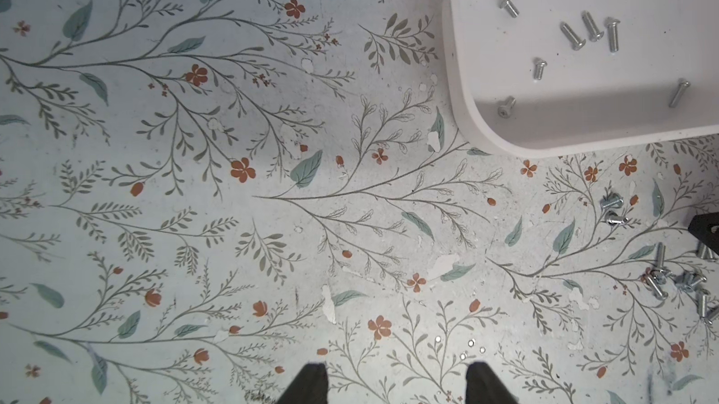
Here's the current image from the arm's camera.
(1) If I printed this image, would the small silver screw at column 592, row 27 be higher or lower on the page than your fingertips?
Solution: higher
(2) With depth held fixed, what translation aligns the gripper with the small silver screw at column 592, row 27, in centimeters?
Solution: 15.8 right / 9.9 up
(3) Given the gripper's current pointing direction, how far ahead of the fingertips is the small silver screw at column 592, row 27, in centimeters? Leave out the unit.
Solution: 22.8
